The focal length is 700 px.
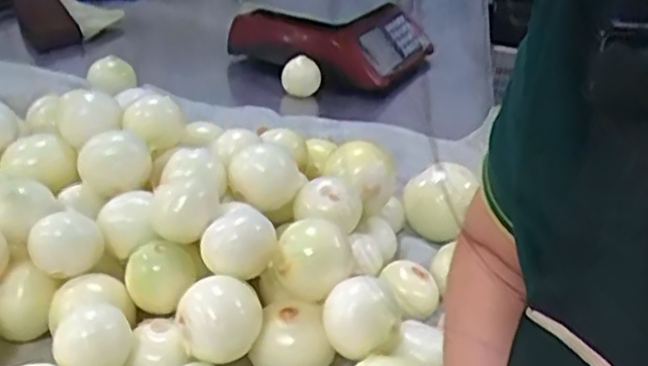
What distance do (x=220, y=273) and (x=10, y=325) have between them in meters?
0.212

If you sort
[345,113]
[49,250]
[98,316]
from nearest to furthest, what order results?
1. [98,316]
2. [49,250]
3. [345,113]

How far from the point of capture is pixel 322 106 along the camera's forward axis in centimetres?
132.7

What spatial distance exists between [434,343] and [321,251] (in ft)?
0.449

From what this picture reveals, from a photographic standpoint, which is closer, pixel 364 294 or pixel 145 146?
pixel 364 294

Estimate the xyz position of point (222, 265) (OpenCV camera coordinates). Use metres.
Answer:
(-0.094, 0.076, 0.642)

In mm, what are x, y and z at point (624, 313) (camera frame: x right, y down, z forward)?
(107, 46, 247)

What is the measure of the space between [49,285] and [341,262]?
28.4 cm

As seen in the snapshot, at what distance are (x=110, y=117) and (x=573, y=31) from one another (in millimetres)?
665

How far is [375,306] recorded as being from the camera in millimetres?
625

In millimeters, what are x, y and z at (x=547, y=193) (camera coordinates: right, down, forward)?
(90, 4, 279)

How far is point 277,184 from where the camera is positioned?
0.750 m

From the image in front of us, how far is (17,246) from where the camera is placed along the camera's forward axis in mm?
691

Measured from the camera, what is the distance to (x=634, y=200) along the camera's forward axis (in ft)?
0.807

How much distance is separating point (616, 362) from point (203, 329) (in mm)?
414

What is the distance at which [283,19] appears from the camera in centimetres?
166.4

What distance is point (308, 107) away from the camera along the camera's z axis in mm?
1311

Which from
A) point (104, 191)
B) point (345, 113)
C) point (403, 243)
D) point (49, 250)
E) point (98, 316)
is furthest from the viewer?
point (345, 113)

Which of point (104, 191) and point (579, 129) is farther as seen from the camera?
point (104, 191)

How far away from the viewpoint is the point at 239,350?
61.8 cm

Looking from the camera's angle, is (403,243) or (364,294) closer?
(364,294)

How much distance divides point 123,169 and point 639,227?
0.608m

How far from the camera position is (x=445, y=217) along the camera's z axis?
889 mm
